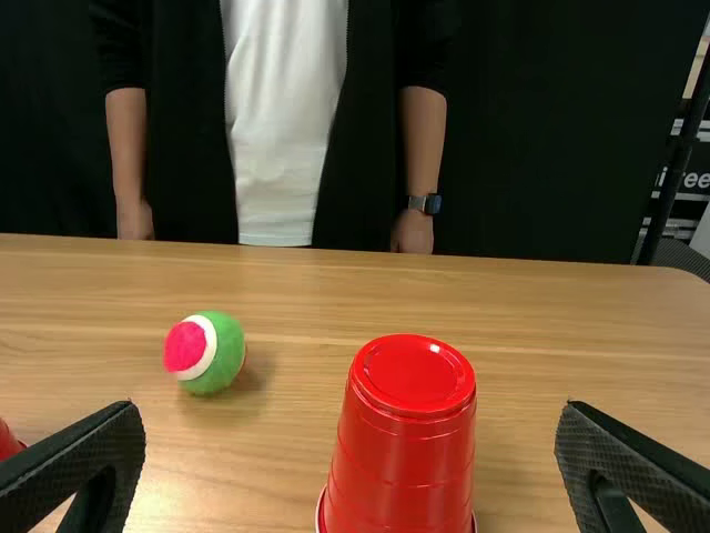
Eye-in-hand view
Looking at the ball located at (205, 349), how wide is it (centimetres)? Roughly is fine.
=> The ball located at (205, 349): about 6 centimetres.
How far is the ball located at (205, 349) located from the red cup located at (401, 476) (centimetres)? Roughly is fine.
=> I'd say 19 centimetres.
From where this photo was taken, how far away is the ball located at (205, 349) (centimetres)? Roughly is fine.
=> Around 33 centimetres.
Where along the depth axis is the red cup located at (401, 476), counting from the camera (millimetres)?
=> Its depth is about 186 millimetres.
